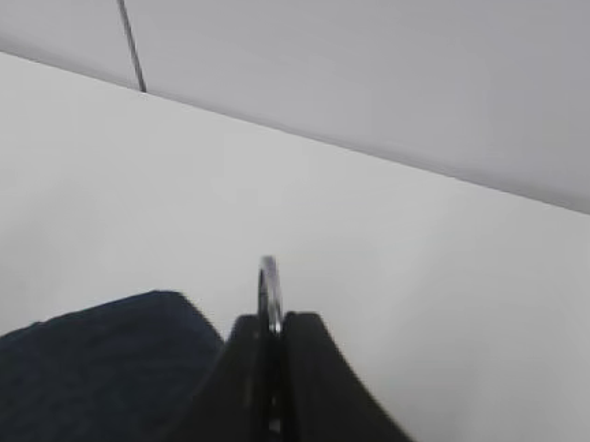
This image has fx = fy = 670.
Checking: how far is the surface at 391,122 from the surface at 197,96? No need to be exact. Say it as you would aloud.
Answer:
One hundred sixty-one millimetres.
How far from the camera would you say the surface at 33,201 is? No need to be exact. Say it as you would aloud.
Answer:
Four hundred seventy-eight millimetres.
In this picture, how far from the camera is the surface at 391,122? No need to be exact. Say it as you would aloud.
Answer:
Four hundred sixty-three millimetres.
